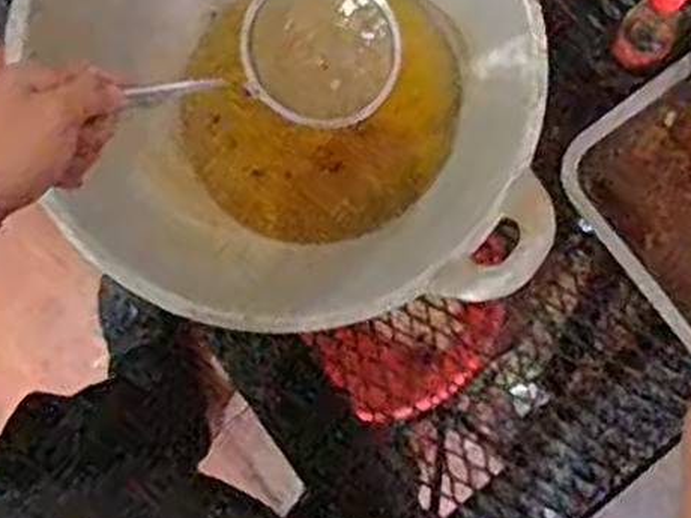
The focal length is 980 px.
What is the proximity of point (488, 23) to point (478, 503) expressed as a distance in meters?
0.362

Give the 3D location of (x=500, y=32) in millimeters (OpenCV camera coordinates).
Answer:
(120, -174, 736)

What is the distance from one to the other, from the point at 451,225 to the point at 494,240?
0.043 metres

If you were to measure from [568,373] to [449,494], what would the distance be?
12.7 centimetres

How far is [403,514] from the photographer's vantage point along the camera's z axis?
76.5 centimetres

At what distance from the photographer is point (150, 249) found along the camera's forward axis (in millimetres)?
808

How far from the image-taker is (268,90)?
72.1 cm

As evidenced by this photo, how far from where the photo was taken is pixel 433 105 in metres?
0.774

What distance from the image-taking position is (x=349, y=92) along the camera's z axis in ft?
2.343

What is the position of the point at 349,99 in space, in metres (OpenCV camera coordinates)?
(0.003, -0.117, 0.716)

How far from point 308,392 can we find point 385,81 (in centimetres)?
24.4

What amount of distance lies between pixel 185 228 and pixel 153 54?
0.143 m

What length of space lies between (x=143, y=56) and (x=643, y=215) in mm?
423

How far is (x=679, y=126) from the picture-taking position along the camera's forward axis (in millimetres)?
753

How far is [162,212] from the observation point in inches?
31.65

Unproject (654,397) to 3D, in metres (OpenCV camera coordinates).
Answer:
(0.234, 0.103, 0.746)

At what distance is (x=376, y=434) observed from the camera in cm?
77.4

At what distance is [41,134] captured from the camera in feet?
1.645
